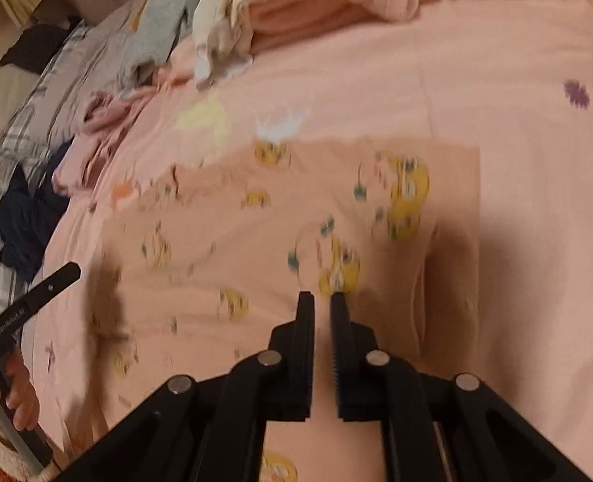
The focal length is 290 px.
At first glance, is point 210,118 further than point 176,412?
Yes

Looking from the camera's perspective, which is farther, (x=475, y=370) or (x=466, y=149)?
(x=466, y=149)

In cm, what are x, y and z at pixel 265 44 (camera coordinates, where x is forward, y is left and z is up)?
(28.7, 4.3, 23.2)

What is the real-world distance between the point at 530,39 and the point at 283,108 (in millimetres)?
235

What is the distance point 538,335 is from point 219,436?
149mm

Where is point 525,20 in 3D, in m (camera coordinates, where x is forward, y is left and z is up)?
(0.143, -0.207, 0.204)

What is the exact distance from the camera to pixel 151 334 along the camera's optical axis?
22.7 centimetres

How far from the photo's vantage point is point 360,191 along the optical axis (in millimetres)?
177

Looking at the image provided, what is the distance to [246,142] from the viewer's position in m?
0.242

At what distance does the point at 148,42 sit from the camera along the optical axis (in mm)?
325

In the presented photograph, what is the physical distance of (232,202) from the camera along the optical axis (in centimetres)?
22.6

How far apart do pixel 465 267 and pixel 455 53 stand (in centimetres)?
17.2

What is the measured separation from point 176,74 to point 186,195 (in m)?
0.233

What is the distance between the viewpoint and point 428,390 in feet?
0.202

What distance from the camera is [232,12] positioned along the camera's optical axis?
0.720 ft

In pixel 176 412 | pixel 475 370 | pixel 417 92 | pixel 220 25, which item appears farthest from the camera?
pixel 220 25

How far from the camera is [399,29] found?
0.189m

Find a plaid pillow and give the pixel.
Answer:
(13, 146)
